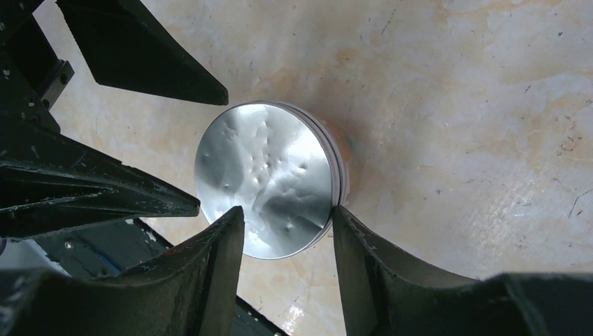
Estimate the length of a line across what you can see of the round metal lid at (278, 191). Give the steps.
Real size ≈ 8.1 cm
Edge pixels: (207, 129), (322, 230)
Apparent size = √((322 − 207)² + (230 − 129)²) = 153 px
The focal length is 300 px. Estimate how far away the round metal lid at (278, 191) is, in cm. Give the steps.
Distance from the camera = focal length × real size ÷ apparent size = 300 × 8.1 ÷ 153 = 15.9 cm
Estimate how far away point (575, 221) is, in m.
0.160
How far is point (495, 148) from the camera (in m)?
0.171
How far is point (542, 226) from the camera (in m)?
0.166
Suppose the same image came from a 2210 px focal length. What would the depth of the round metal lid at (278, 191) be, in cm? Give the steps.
Distance from the camera = focal length × real size ÷ apparent size = 2210 × 8.1 ÷ 153 = 117.0 cm
